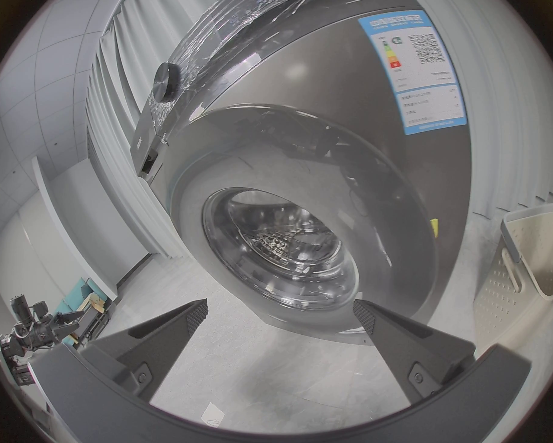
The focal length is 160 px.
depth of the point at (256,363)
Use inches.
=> 19.6 inches
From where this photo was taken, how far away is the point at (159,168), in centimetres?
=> 28.1 centimetres
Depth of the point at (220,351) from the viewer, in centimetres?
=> 60.1 centimetres
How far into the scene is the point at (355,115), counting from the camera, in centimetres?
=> 11.3 centimetres
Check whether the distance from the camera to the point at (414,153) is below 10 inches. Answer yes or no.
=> yes
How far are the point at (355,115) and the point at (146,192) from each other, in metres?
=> 1.576 metres
